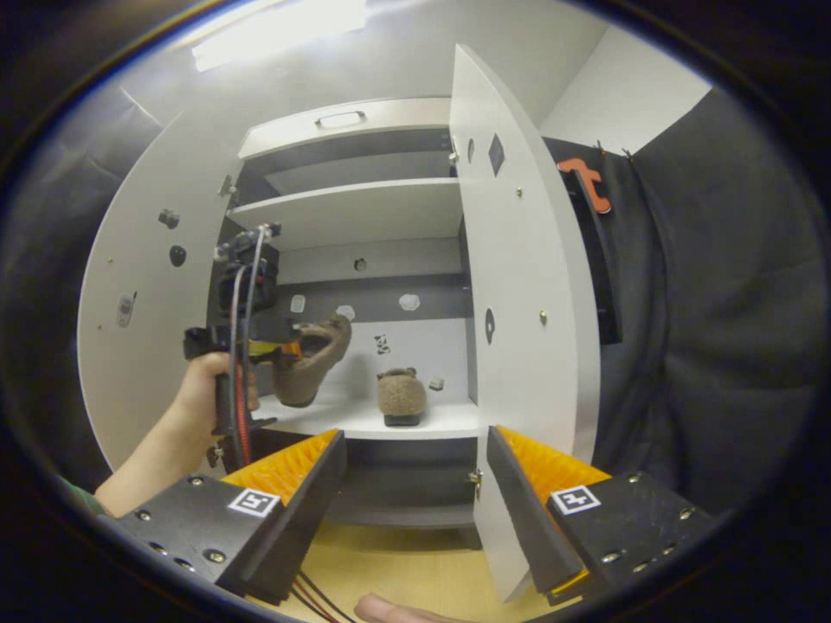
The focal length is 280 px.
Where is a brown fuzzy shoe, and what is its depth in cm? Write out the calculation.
Position in the image: (401, 392)
Opposite edges: (377, 396), (426, 396)
Size in the image = 426 - 377 = 49 px
Actual size ≈ 7.3 cm
Distance from the camera = focal length * actual size / size in the image = 280 * 7.3 / 49 = 41.7 cm
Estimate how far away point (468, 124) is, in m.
0.278
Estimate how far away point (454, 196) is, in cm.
49.6
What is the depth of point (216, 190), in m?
0.391
